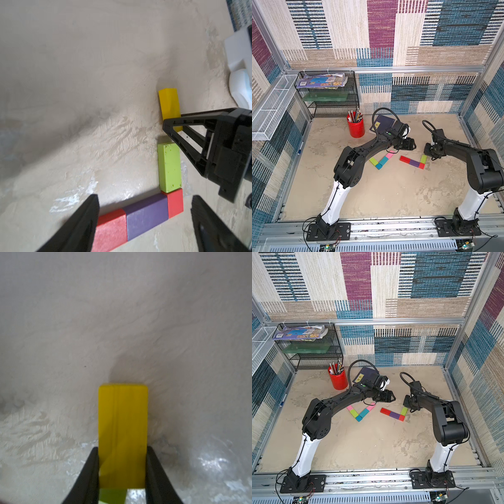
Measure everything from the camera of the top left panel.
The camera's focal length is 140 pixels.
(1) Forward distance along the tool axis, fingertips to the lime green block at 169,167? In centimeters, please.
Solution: 8.3
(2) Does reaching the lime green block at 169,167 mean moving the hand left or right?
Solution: right
